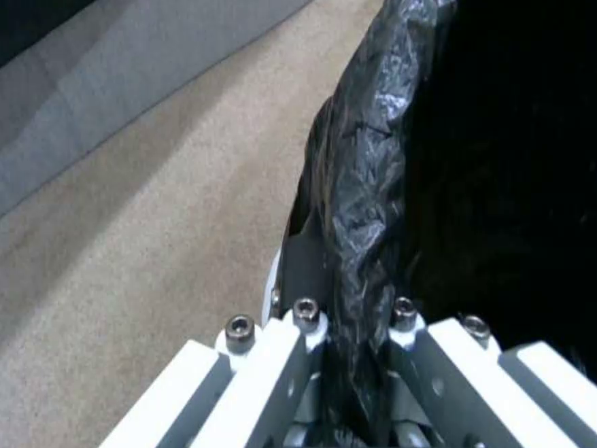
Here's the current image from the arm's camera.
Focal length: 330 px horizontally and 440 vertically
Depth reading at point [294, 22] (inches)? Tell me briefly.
29.1 inches.

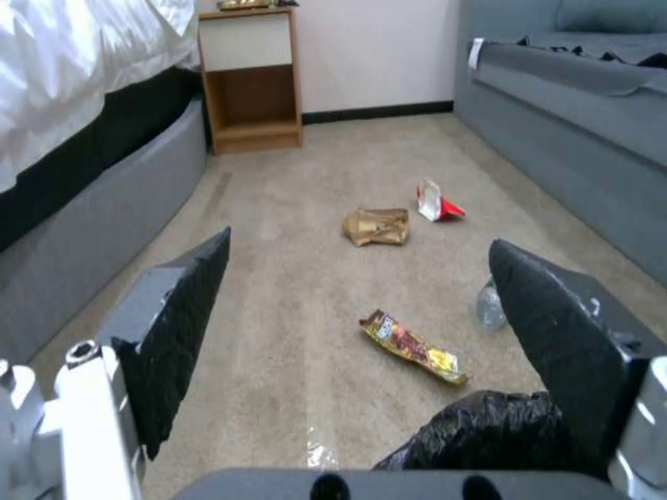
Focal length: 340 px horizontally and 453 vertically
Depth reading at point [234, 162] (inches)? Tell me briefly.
58.0 inches.

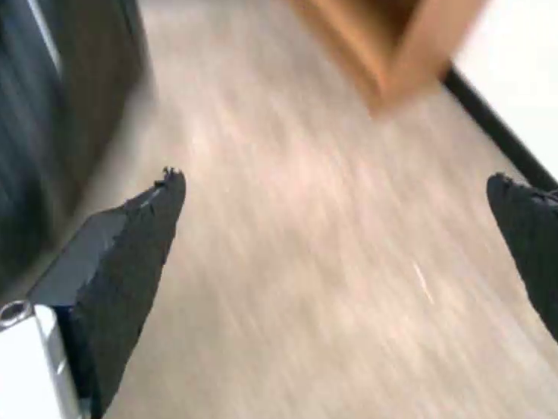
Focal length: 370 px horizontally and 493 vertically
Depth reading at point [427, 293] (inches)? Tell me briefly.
24.8 inches.

